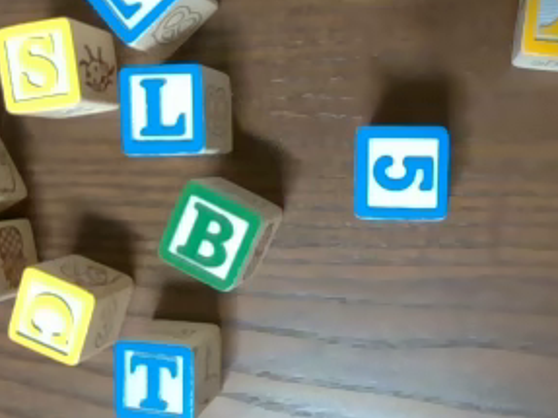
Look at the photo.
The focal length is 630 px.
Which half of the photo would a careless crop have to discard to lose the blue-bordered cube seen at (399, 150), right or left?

right

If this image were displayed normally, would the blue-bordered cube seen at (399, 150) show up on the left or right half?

right

